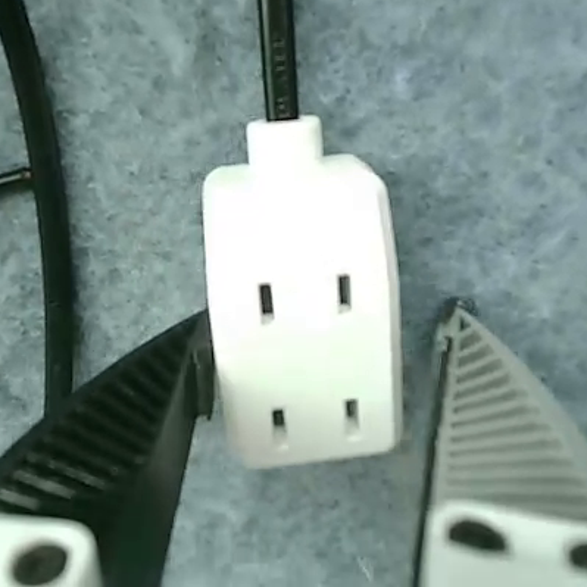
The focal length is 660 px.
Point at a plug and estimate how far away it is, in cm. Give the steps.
Position in the image: (302, 271)
Opposite edges: (286, 121), (319, 459)
Size in pixels = √((319 - 286)² + (459 - 121)²) = 340 px
Actual size ≈ 5.8 cm
Distance from the camera = focal length · actual size / size in pixels = 660 · 5.8 / 340 = 11.3 cm
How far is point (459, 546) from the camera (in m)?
0.073
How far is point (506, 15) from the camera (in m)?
0.103
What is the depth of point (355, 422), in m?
0.113
